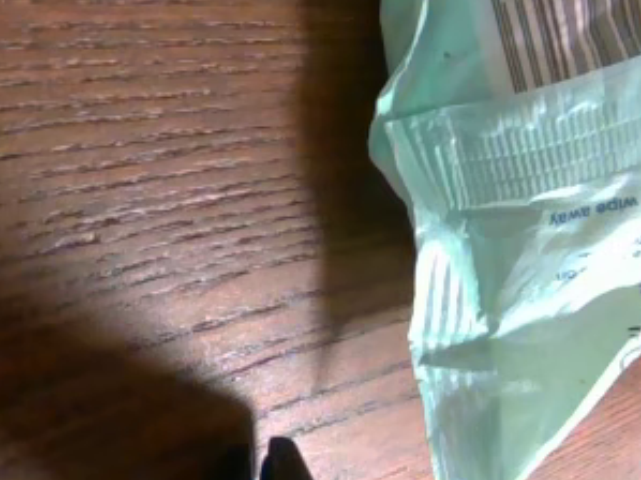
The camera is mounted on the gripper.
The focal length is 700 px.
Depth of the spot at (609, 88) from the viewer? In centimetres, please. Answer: ~8.2 cm.
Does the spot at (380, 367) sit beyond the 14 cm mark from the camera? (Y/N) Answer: N.
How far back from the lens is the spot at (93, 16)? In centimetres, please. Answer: ~6.4 cm.
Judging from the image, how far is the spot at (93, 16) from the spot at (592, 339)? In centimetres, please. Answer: ~7.4 cm.
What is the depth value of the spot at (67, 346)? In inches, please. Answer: ~2.9 in.
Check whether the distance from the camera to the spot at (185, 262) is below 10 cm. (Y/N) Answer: Y.
